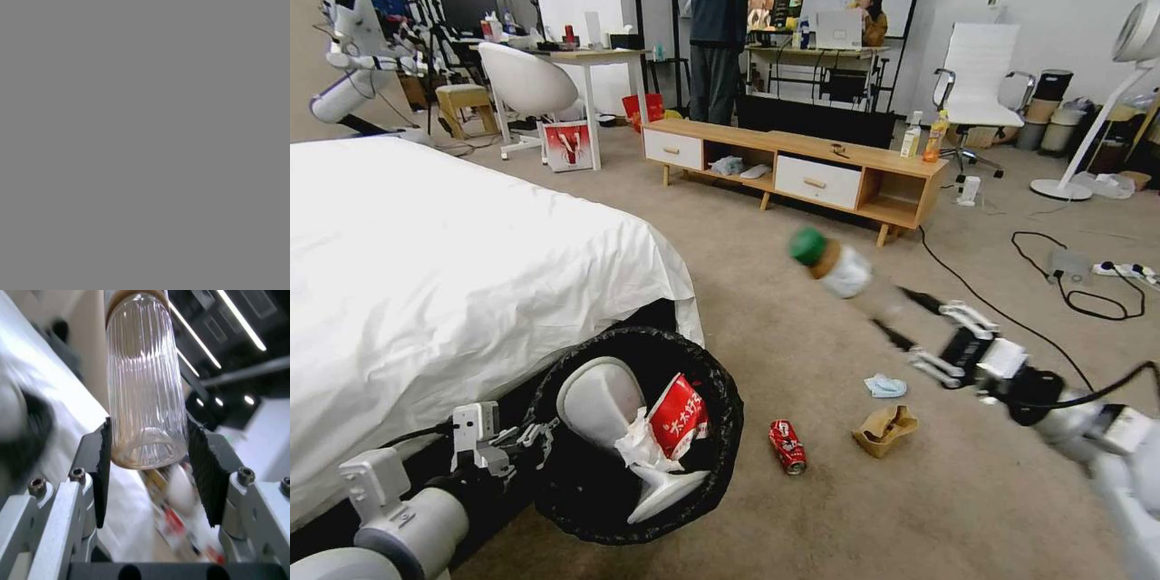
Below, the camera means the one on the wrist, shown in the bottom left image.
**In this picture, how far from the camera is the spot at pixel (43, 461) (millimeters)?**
597 mm

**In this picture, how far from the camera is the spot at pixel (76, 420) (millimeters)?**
651 mm

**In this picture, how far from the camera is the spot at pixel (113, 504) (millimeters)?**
644 mm

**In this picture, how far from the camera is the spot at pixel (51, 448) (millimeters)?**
602 mm

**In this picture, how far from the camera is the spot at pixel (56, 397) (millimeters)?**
644 mm

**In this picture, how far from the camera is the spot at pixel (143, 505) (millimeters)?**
686 mm

